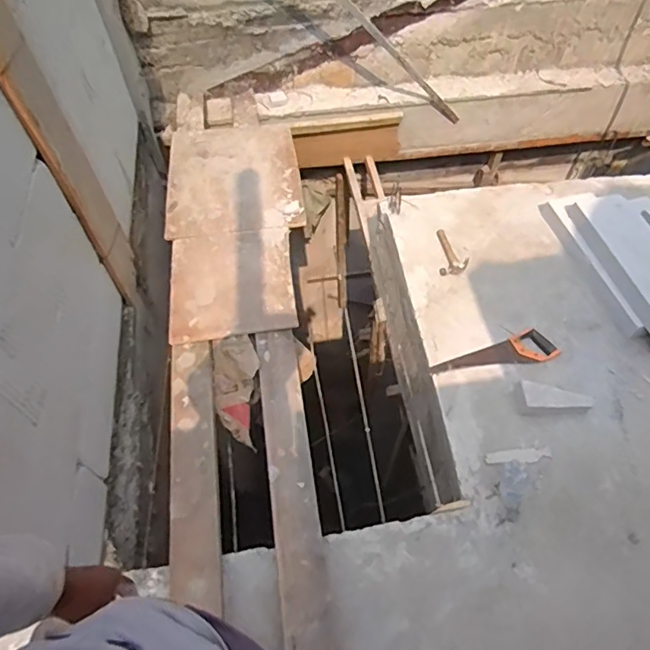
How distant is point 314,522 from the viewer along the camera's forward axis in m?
1.333

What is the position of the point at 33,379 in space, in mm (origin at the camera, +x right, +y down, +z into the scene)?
(-590, 108, 1118)

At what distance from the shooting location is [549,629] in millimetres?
1263

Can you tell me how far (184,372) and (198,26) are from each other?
161.2cm

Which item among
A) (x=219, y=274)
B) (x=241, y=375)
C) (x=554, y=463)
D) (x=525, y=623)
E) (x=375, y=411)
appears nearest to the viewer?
(x=525, y=623)

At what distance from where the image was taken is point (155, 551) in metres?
1.622

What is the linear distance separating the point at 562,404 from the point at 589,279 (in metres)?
0.533

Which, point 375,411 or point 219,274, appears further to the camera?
point 375,411

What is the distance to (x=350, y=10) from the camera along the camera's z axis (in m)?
2.263

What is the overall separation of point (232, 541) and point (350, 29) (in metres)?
2.189

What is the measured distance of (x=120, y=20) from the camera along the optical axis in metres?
2.178

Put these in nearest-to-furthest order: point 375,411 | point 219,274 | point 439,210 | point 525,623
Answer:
point 525,623, point 219,274, point 439,210, point 375,411

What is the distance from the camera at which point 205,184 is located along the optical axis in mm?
2045

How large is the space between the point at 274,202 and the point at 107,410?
937mm

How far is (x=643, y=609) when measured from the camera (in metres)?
1.275

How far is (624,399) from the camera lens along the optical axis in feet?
5.111

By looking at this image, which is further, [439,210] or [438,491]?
[439,210]

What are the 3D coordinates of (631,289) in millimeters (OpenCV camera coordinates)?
(992, -116, 1627)

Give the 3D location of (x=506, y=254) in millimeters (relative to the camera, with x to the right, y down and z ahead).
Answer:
(672, -262, 1882)

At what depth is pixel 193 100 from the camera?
90.27 inches

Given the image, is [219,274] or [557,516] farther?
[219,274]

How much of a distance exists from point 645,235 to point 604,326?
1.266 ft

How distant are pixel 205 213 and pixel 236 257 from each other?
25.7cm
